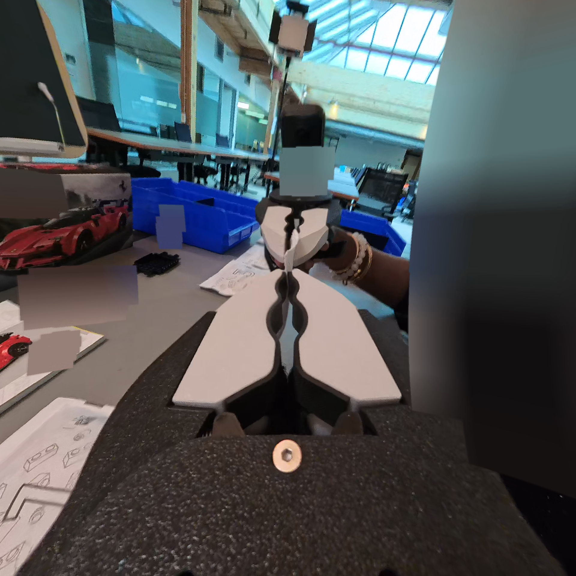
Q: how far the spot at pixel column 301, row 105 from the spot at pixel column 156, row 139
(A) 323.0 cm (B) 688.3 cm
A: A
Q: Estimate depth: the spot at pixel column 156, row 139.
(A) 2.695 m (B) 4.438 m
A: A
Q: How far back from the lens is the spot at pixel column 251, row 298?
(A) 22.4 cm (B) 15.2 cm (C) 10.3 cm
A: C
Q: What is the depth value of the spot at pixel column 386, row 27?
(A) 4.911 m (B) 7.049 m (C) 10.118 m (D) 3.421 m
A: A
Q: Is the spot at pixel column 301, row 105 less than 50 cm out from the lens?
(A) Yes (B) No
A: A
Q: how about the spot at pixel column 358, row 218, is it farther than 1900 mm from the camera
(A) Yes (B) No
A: B
